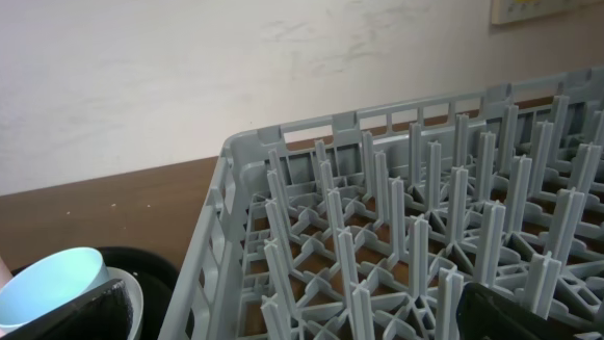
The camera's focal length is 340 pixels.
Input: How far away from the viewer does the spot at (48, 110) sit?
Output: Close to 22.9 inches.
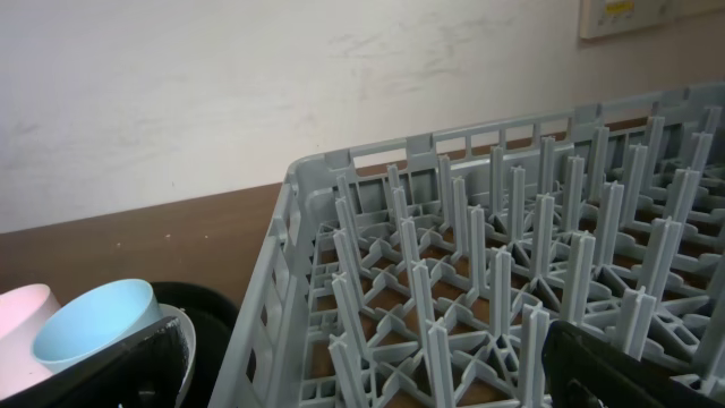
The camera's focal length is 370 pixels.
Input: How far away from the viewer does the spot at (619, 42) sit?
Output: Close to 21.8 inches.
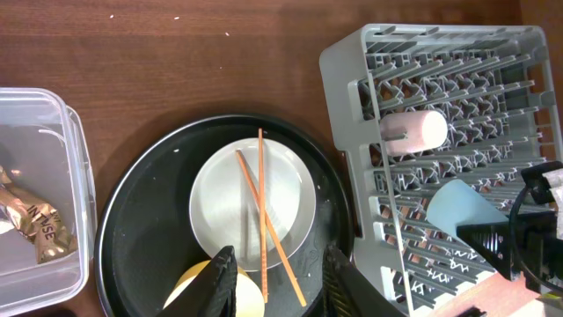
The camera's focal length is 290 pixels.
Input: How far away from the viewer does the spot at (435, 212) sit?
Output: Close to 16.2 inches.
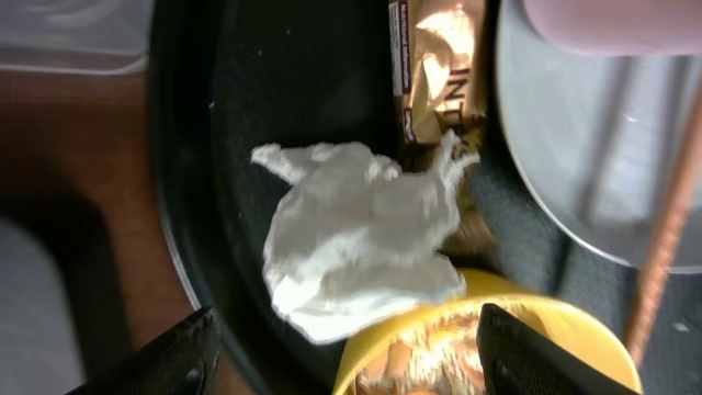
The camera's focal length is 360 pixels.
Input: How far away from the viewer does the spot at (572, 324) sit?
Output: Close to 5.3 inches.
